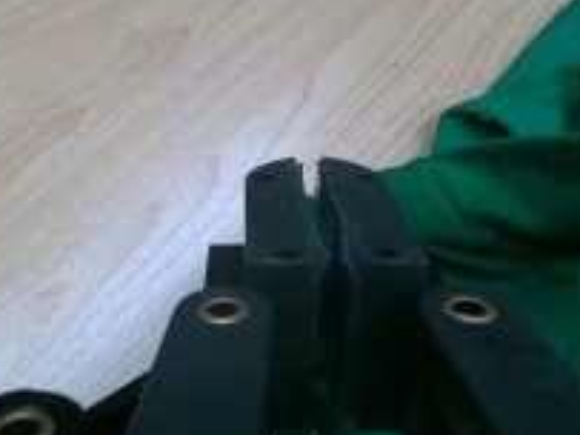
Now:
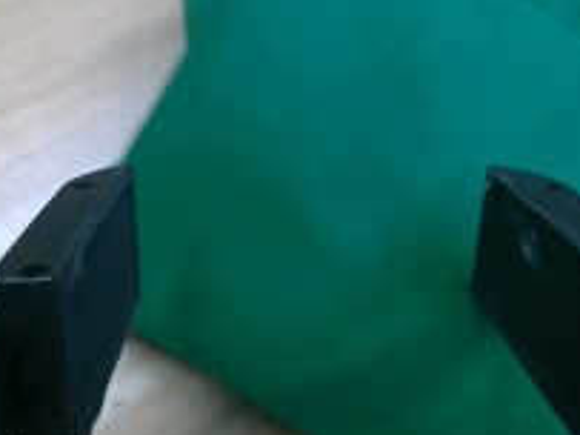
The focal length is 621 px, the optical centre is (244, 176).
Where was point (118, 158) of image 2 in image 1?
hidden
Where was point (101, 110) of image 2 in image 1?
hidden
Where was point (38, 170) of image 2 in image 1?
hidden
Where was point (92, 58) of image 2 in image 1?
hidden
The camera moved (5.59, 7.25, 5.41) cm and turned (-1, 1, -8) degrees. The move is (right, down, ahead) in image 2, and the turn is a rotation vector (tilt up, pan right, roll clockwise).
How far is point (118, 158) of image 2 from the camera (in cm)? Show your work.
Same point in image 1: hidden, so can't triangulate
Depth by eye ≈ 15.8 cm
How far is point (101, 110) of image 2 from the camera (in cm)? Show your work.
Same point in image 1: hidden, so can't triangulate
Depth by eye ≈ 16.5 cm
